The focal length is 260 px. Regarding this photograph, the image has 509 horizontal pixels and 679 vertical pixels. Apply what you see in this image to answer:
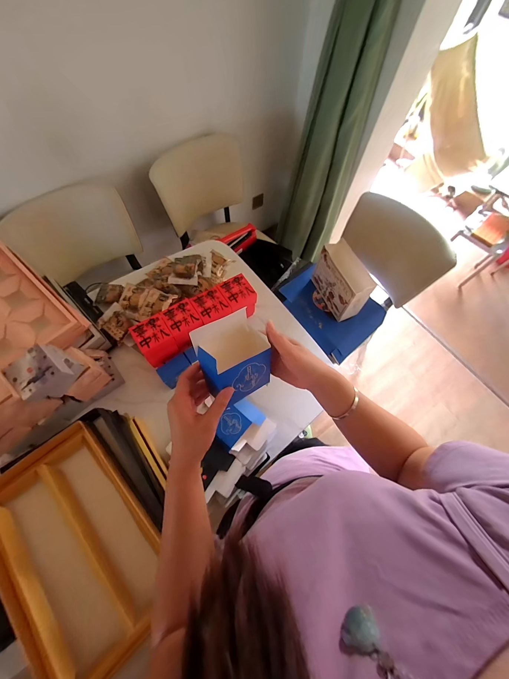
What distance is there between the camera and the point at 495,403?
1.429 m

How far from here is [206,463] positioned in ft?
2.181

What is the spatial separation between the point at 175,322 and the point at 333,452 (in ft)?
1.678

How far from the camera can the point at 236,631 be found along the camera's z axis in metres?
0.190

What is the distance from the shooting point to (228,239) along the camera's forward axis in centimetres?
131.9

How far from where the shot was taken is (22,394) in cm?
52.3

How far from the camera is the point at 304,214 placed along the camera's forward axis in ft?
4.855

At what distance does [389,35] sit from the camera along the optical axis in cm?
86.5

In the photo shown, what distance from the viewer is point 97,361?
0.748m

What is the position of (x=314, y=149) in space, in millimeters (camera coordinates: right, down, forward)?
(277, -882, 1207)

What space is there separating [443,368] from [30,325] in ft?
6.290

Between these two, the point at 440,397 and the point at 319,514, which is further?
the point at 440,397

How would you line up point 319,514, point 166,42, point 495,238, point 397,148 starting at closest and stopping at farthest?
point 319,514 < point 166,42 < point 495,238 < point 397,148

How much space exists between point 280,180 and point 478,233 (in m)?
1.281

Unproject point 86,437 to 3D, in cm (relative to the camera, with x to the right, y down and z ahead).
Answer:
(-36.3, 21.3, 56.3)

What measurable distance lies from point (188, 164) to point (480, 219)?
6.012 ft

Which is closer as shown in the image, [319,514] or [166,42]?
[319,514]

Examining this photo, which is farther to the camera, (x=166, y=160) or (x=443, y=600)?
(x=166, y=160)

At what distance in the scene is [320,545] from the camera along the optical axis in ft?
0.795

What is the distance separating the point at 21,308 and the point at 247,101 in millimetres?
1384

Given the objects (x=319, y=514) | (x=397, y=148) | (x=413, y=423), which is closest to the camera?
(x=319, y=514)

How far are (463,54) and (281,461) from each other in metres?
2.760

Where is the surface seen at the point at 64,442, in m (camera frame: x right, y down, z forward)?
(-0.415, 0.226, 0.567)
